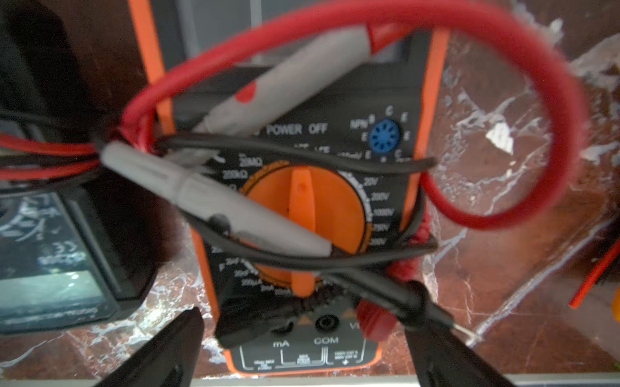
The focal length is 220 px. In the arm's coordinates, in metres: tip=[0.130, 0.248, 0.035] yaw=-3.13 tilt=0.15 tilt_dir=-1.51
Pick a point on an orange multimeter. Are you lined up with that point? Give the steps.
Orange multimeter: at (302, 207)
Spot straight below the gripper: (303, 318)
Offset right in the picture: about 0.000 m
Offset up in the picture: about 0.055 m
Picture right, in the arm's axes = (cos(yaw), sin(yaw)) = (cos(-3.13), sin(-3.13)) = (-1.000, -0.012)
Picture up, in the arm's axes = (-sin(yaw), cos(yaw)) = (0.012, -1.000)
Move = offset right * picture right + offset up * picture up = 0.000 * (-1.000, -0.012) + 0.055 * (0.012, -1.000) = (0.001, -0.055) m
New position = tip + move = (0.130, 0.248) + (0.001, -0.055) = (0.131, 0.193) m
Length of the move = sqrt(0.001^2 + (-0.055)^2) = 0.055 m
Lined up (within 0.02 m)? 0.055 >= 0.02, so no
